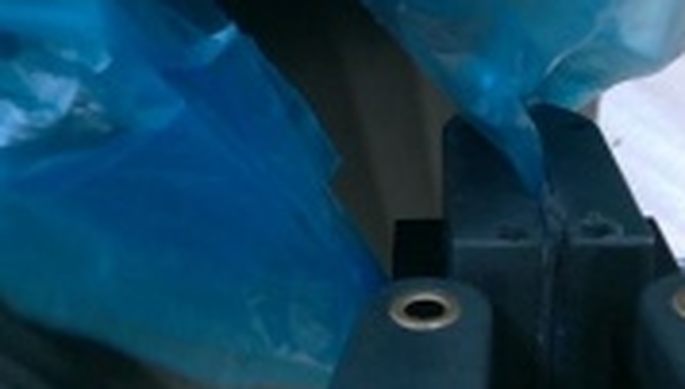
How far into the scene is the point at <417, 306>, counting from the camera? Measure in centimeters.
7.3 centimeters.
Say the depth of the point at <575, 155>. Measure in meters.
0.094 meters.
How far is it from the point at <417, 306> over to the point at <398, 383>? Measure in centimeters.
1.1 centimeters.
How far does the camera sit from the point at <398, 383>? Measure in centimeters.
6.3 centimeters.
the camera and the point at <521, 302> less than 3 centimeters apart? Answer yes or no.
No.
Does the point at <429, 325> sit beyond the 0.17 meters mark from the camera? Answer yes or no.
No.
